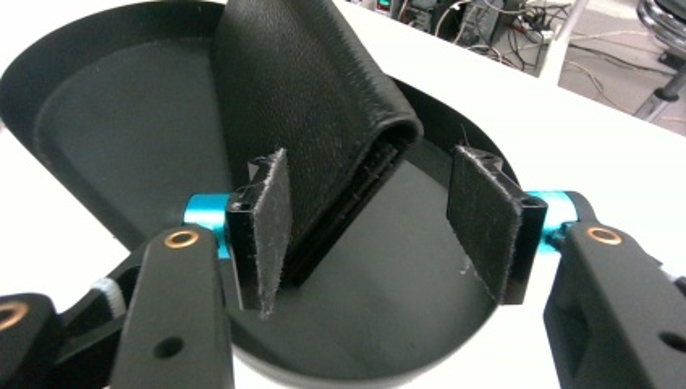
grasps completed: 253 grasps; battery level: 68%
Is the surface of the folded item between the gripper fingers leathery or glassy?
Leathery
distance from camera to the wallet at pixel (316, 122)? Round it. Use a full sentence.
The range from the camera to the wallet at pixel (316, 122) is 0.12 m.
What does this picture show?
A robot gripper with two padded fingers is positioned around a black leather wallet standing in a dark tray on a white table.
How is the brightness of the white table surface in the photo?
The white table looks very bright and overexposed.
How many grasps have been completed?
253 grasps
